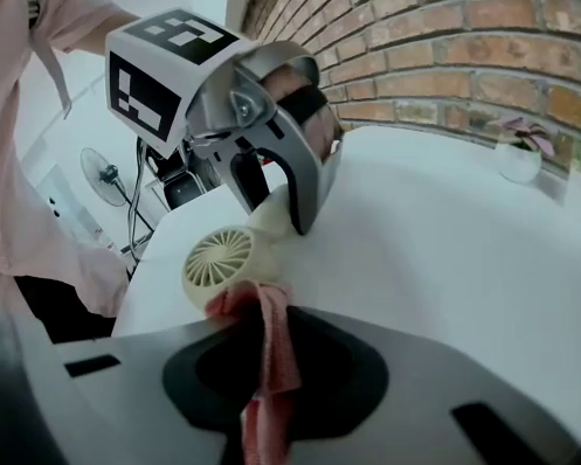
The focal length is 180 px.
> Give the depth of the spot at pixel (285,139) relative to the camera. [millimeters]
about 99 millimeters
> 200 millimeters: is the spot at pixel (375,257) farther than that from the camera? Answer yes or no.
no
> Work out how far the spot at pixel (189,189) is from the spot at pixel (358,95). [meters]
about 1.239 meters
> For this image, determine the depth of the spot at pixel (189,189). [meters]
about 1.184 meters
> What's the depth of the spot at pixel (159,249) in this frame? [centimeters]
about 25.1 centimeters
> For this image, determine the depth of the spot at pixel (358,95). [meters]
about 0.391 meters
